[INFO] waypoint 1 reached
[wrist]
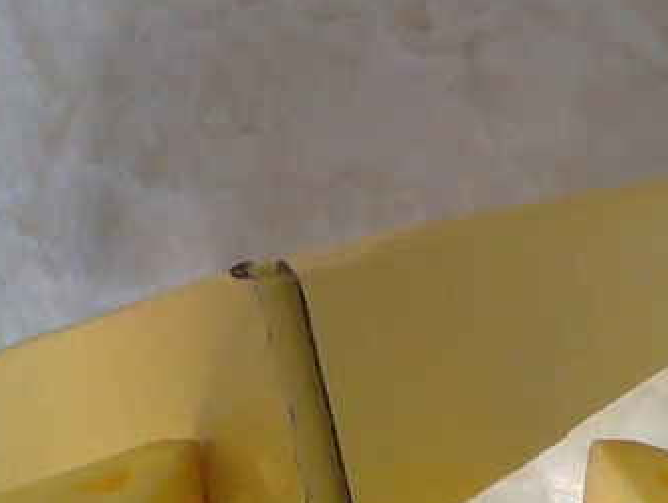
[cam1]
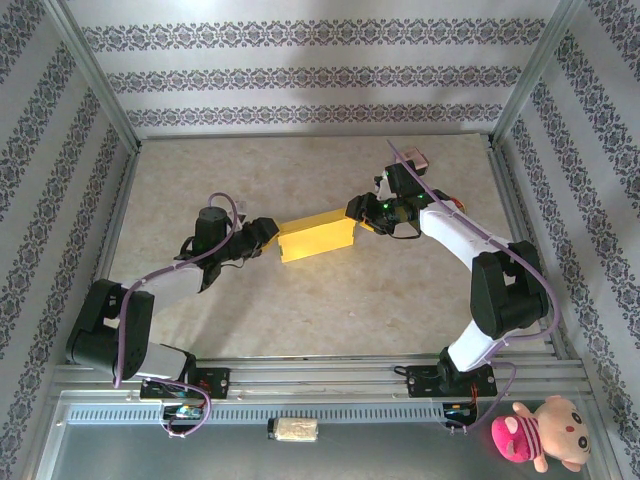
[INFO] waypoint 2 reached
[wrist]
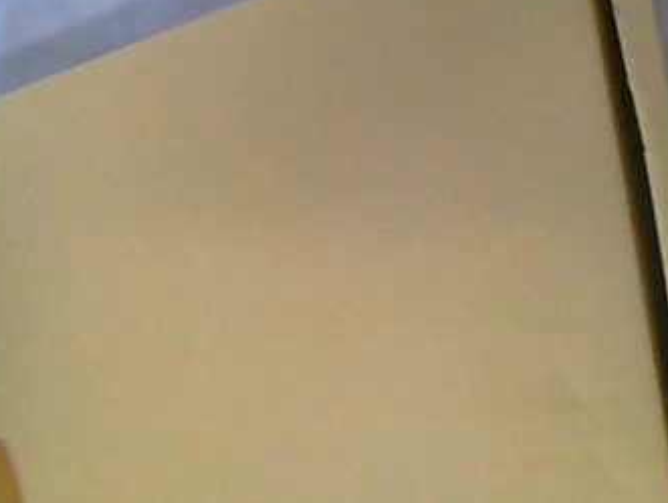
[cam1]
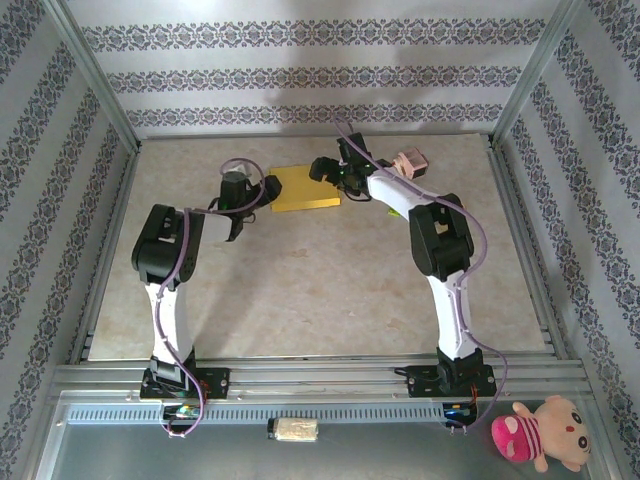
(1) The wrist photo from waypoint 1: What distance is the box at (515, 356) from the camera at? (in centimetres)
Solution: About 10.6 cm.
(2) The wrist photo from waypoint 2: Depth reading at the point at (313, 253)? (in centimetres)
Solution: Somewhere near 14.9 cm.
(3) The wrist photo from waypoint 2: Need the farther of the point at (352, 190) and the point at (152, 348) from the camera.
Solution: That's the point at (152, 348).
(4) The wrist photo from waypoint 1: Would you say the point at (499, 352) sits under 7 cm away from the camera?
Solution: no
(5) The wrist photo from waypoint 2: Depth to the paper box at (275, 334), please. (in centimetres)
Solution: 15.4 cm or so.
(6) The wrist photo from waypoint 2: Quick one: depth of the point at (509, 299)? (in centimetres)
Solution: Somewhere near 12.7 cm.
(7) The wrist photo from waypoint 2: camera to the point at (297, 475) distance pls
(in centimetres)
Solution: Its depth is about 15.0 cm.
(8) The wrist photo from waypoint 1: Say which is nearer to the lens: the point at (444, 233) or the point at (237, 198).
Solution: The point at (444, 233) is closer to the camera.
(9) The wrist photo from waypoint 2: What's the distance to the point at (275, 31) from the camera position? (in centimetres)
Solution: Roughly 15.6 cm from the viewpoint.
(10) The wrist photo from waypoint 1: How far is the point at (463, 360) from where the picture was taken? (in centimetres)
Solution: 9.9 cm.
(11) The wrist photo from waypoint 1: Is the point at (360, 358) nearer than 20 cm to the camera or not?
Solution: yes
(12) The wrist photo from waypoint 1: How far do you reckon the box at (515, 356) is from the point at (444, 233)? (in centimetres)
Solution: Estimated: 2.0 cm.
